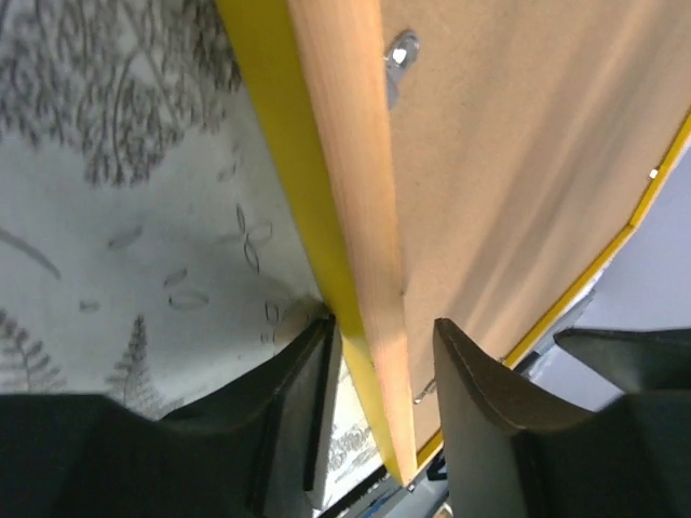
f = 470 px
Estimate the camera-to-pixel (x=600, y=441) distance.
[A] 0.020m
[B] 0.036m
B
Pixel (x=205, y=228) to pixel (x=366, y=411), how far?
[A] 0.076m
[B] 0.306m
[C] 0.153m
C
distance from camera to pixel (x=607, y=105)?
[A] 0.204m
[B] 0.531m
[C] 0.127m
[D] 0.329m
A
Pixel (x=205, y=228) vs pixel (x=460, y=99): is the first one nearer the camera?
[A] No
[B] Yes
B
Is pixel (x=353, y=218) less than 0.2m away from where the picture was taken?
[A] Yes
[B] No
A
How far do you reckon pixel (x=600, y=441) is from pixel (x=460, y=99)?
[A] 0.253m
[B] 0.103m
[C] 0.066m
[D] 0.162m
B
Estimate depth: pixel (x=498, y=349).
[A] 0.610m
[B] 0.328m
B
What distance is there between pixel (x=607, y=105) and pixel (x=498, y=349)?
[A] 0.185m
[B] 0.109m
A
